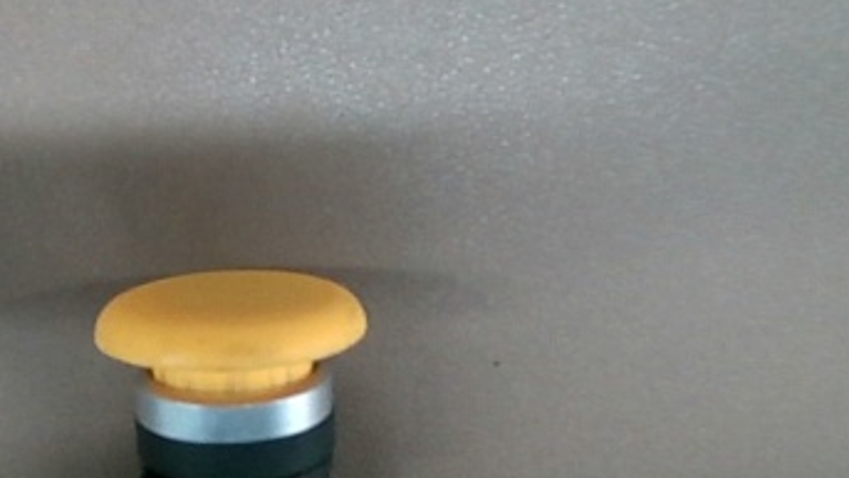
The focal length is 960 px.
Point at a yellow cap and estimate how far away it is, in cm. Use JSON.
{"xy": [231, 333], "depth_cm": 13.9}
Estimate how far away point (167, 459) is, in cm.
14.0
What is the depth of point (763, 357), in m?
0.166
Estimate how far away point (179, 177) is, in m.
0.160
